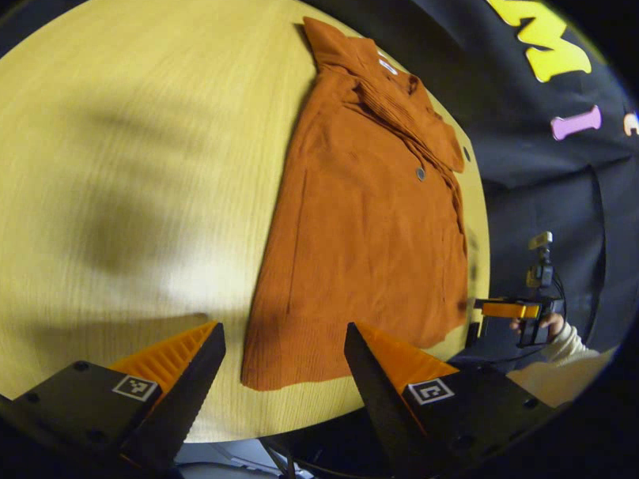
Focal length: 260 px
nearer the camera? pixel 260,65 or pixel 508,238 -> It's pixel 260,65.
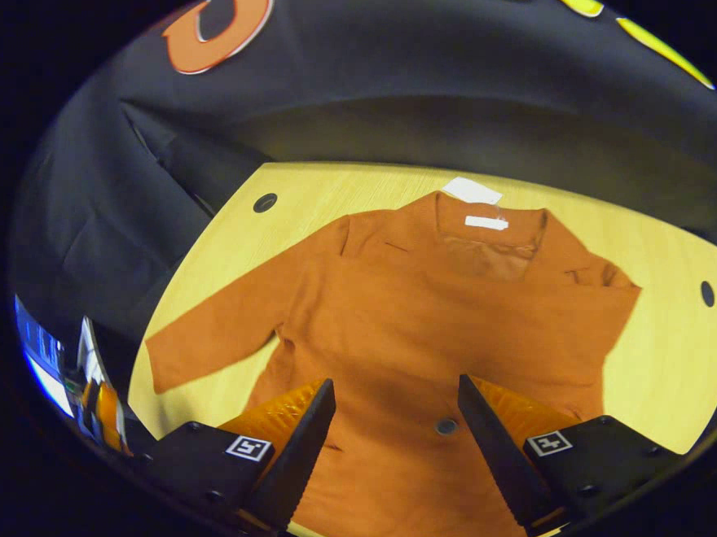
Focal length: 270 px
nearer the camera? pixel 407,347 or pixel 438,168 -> It's pixel 407,347.
